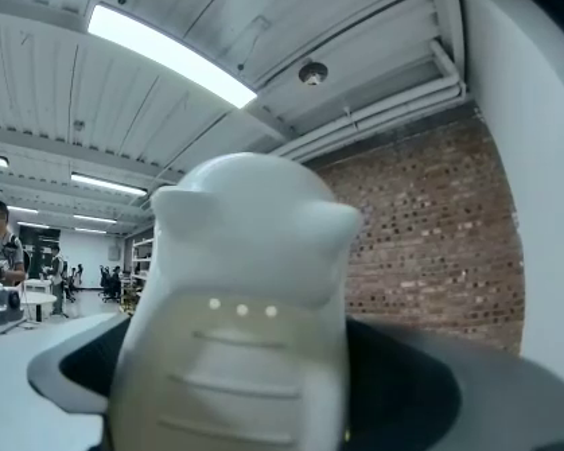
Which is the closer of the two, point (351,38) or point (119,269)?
point (351,38)

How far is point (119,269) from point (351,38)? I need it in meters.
approx. 6.61 metres

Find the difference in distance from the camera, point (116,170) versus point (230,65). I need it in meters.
approx. 0.85 metres

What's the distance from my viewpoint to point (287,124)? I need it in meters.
approx. 2.16 metres

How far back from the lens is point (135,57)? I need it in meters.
approx. 0.93 metres

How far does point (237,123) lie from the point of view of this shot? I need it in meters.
approx. 2.02 metres

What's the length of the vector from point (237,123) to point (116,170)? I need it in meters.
approx. 1.85 metres

